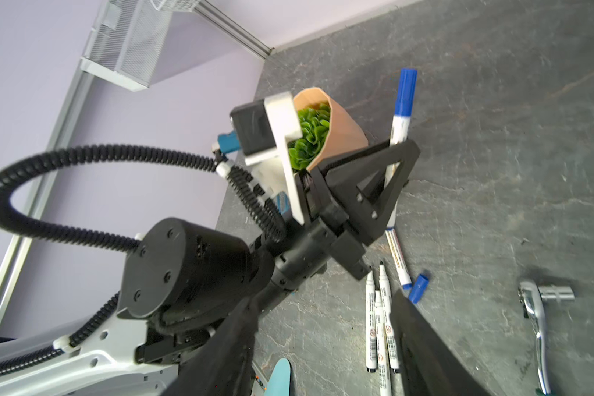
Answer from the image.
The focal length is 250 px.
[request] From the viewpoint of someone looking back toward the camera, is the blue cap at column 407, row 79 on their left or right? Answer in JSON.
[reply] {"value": "left"}
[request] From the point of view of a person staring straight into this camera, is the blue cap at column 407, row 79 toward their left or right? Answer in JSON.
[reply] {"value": "left"}
